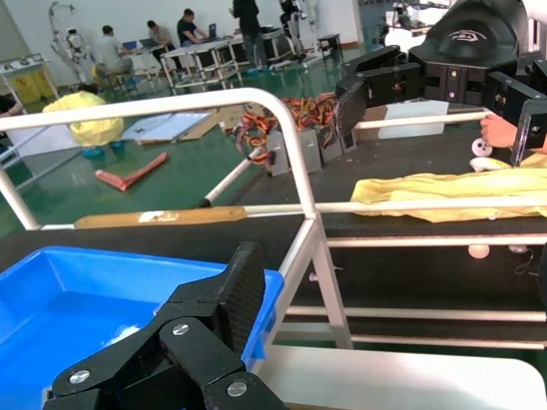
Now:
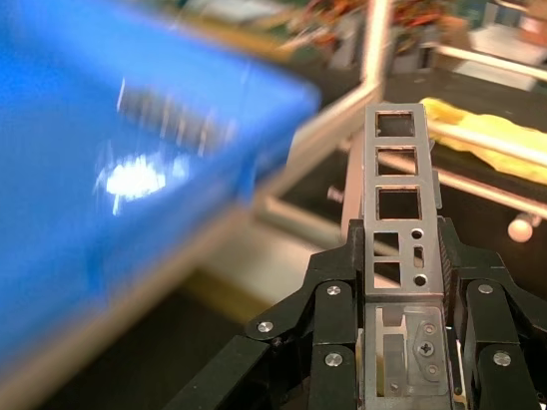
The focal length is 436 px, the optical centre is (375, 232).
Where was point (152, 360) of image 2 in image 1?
out of view
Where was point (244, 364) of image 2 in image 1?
on the gripper
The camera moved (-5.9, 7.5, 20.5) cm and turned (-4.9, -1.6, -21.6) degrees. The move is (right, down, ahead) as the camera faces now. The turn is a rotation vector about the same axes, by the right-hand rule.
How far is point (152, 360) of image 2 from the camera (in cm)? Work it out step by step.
Match in image 1: out of view, so can't triangulate
Depth ≈ 42.5 cm
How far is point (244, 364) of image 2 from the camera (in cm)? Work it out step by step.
Match in image 1: it moves with the camera, so can't triangulate
Depth ≈ 9.6 cm
